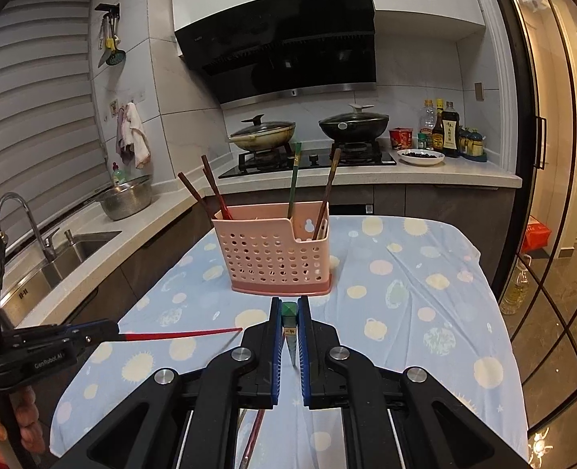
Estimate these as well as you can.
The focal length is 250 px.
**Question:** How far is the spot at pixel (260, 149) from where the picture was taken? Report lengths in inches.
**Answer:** 43.6

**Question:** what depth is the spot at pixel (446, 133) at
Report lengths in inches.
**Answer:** 35.8

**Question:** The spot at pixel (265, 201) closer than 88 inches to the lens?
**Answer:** Yep.

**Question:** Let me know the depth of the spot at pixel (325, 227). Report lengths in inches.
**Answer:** 16.0

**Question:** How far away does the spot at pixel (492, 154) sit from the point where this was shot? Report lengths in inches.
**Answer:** 32.3

